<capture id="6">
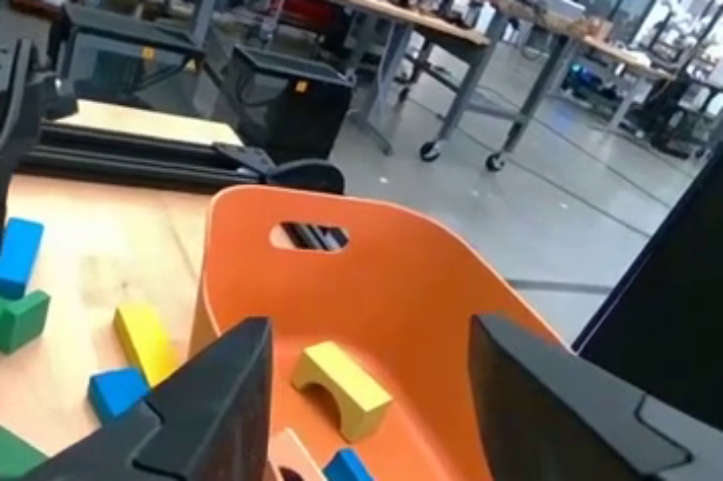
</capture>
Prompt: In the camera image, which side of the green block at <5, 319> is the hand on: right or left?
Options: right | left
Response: right

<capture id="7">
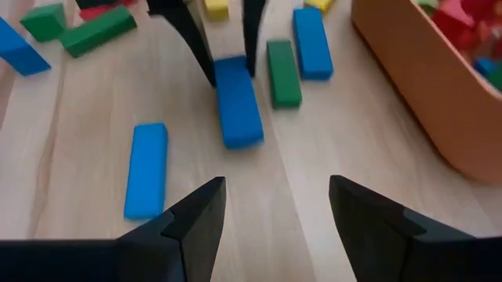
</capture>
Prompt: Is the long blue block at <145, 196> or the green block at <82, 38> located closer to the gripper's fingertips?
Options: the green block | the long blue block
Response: the long blue block

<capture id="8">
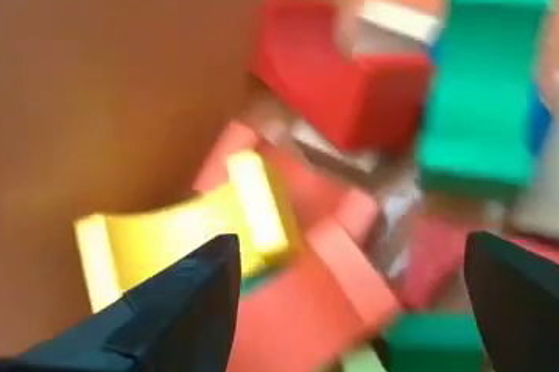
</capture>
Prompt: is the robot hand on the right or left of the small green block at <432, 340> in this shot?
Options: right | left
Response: left

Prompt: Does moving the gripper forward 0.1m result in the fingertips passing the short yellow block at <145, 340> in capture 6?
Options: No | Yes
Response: No

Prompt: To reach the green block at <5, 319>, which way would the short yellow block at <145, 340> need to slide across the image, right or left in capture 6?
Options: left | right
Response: left

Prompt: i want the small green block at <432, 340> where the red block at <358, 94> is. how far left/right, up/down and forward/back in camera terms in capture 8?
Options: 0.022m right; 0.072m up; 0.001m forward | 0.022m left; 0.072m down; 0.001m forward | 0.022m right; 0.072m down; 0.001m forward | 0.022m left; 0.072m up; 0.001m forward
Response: 0.022m left; 0.072m up; 0.001m forward

